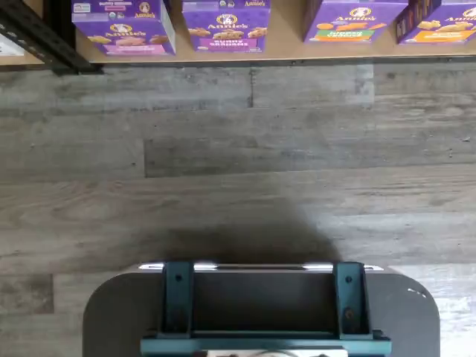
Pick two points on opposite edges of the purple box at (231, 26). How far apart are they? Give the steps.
Real size ≈ 13.5 cm
Edges: (187, 26), (267, 26)
Size in pixels = 267 - 187 = 80 px
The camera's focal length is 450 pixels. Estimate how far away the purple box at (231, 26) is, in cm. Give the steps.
Distance = focal length · real size / size in pixels = 450 · 13.5 / 80 = 75.9 cm
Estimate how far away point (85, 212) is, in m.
0.962
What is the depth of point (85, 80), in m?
0.972
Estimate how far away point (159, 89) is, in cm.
97.1
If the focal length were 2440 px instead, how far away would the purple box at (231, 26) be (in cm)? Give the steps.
Distance = focal length · real size / size in pixels = 2440 · 13.5 / 80 = 411.8 cm
